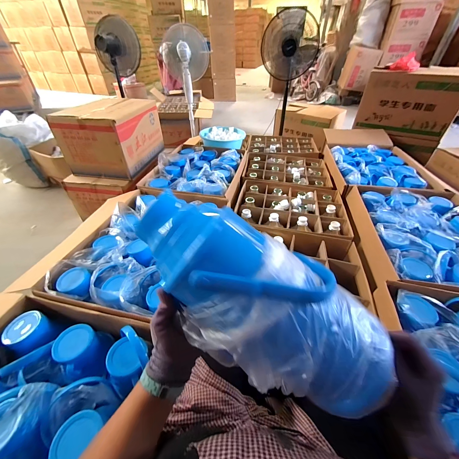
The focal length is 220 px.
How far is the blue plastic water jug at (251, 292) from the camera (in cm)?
29.9
